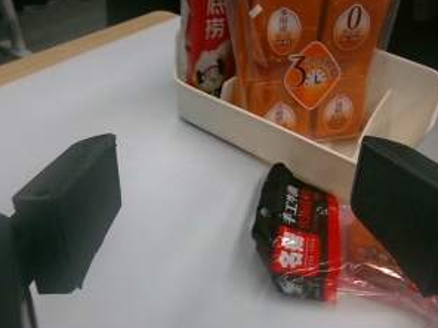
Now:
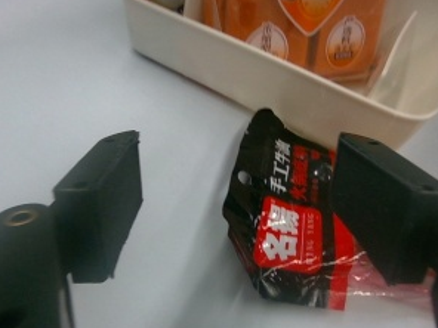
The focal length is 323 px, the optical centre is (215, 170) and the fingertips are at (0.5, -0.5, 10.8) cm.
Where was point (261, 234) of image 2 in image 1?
[277, 251]
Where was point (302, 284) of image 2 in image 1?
[309, 285]
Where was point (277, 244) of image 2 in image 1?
[288, 258]
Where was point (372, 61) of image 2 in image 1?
[360, 124]
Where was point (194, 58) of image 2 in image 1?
[226, 126]
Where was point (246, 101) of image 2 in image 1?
[266, 157]
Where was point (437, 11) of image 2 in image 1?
[406, 88]
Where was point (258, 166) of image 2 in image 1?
[274, 204]
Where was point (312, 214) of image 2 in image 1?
[314, 238]
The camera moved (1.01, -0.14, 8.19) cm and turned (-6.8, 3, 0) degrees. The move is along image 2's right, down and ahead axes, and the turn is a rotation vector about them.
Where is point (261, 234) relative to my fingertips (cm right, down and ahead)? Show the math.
Same point in image 1: (277, 251)
Lens distortion: small
Without the rotation = (277, 251) rotated by (6.8, -3, 0) degrees = (258, 211)
Shift in y = 211 - 234 = -23 px
Pixels from centre = 211 - 170 = 41 px
Depth = (focal length * move down - pixels from centre * move ahead) / shift = (323 * (-0.14) - 41 * 8.19) / (-23) = (-45.22 - 335.79) / (-23) = -381.01 / (-23) = 16.6 cm
Right of the camera = (x - centre x) * depth / focal length = (261 - 215) * 16.6 / 323 = 2.4 cm
Down from the camera = (y - centre y) * depth / focal length = (234 - 170) * 16.6 / 323 = 3.3 cm
From the fingertips = (right, down, depth) - fingertips = (2.4, 3.3, 16.6) - (0.5, -0.5, 10.8) = (1.9, 3.8, 5.8) cm
Between the fingers? no
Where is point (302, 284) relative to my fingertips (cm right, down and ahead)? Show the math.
Same point in image 1: (309, 285)
Lens distortion: small
Without the rotation = (309, 285) rotated by (6.8, -3, 0) degrees = (288, 242)
Shift in y = 242 - 284 = -42 px
Pixels from centre = 242 - 170 = 72 px
Depth = (focal length * move down - pixels from centre * move ahead) / shift = (323 * (-0.14) - 72 * 8.19) / (-42) = (-45.22 - 589.68) / (-42) = -634.9 / (-42) = 15.1 cm
Right of the camera = (x - centre x) * depth / focal length = (302 - 215) * 15.1 / 323 = 4.1 cm
Down from the camera = (y - centre y) * depth / focal length = (284 - 170) * 15.1 / 323 = 5.3 cm
From the fingertips = (right, down, depth) - fingertips = (4.1, 5.3, 15.1) - (0.5, -0.5, 10.8) = (3.6, 5.8, 4.3) cm
Between the fingers? no
